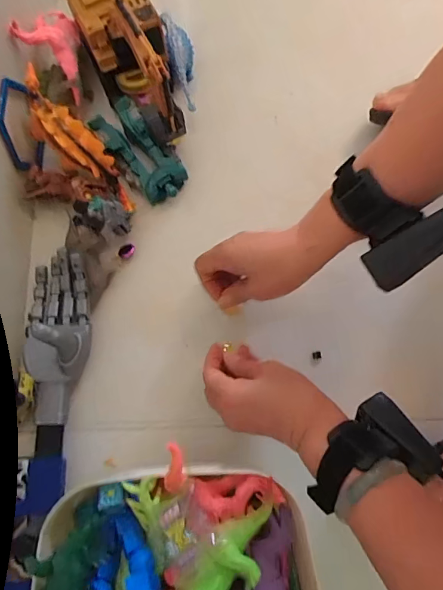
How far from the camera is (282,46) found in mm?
554

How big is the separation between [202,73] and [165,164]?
0.156 meters

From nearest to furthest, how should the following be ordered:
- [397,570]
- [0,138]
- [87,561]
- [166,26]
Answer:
[397,570] → [87,561] → [0,138] → [166,26]

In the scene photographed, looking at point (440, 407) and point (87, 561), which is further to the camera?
point (440, 407)

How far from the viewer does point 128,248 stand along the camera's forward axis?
47.7 centimetres

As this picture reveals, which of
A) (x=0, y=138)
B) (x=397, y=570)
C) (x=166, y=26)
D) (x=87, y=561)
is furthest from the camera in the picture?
(x=166, y=26)

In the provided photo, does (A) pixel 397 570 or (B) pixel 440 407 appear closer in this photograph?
(A) pixel 397 570

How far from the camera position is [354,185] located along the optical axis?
30.3 cm

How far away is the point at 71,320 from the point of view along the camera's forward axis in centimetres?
44.1

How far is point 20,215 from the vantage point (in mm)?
475

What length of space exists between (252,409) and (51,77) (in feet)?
1.578

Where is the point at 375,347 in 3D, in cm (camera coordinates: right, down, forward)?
(17.7, 6.1, 47.0)

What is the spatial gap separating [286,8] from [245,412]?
0.558m

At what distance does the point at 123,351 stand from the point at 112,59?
33.9 centimetres

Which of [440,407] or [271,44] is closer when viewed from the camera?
[440,407]

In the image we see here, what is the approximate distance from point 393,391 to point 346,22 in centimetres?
48.8

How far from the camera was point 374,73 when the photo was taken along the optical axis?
1.696 feet

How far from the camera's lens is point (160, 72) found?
0.374 meters

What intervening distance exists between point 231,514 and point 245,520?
0.015 metres

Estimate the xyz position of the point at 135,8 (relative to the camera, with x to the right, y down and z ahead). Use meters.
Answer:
(-0.094, -0.316, 0.451)

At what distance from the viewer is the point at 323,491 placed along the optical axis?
0.954 ft

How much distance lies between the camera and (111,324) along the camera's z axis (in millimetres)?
460

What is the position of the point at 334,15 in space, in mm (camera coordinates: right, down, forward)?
(155, -386, 565)
